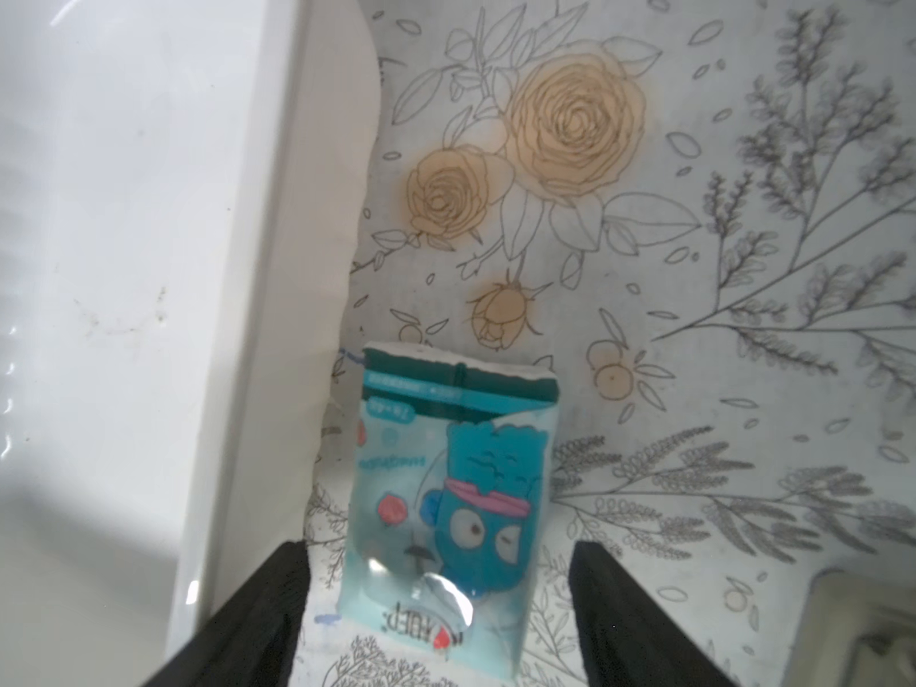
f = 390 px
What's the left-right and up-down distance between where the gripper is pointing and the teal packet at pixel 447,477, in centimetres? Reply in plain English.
Needs 0.1 cm to the right and 1.7 cm up to point at the teal packet at pixel 447,477.
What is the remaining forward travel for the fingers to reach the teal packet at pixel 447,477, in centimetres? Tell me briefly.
It's 1.0 cm.
